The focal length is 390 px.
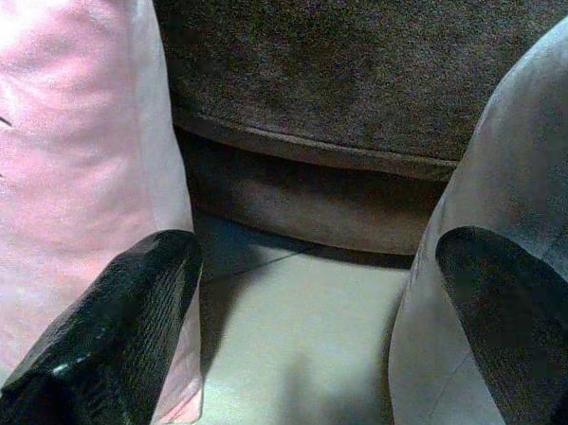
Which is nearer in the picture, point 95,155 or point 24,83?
point 24,83

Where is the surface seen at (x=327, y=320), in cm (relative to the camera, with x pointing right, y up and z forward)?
(4.9, -12.2, 43.6)

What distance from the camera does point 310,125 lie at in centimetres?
22.1

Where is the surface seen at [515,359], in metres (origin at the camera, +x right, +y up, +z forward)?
(0.044, -0.028, 0.072)

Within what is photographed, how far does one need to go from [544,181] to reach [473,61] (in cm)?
10.3

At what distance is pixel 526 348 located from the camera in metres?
0.07

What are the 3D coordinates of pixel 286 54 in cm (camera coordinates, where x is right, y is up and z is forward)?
(0.1, 7.9, 19.2)

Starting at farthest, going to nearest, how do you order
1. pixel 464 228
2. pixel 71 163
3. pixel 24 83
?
1. pixel 71 163
2. pixel 24 83
3. pixel 464 228

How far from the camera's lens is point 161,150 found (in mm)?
202

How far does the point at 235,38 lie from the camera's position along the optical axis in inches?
7.50

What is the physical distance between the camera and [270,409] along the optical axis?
0.39 m

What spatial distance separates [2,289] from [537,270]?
227mm

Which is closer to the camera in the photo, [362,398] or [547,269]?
[547,269]

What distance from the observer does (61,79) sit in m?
0.14

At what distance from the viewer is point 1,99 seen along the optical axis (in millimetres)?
143

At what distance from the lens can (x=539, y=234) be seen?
0.10 metres

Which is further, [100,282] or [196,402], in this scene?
[196,402]

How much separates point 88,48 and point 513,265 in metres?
0.15

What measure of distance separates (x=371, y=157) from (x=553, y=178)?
0.468 feet

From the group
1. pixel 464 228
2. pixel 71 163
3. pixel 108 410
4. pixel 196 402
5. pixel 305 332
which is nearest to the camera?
pixel 108 410

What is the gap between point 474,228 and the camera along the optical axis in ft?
0.32

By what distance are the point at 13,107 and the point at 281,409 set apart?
0.35 metres

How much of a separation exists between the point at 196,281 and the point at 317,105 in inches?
5.42
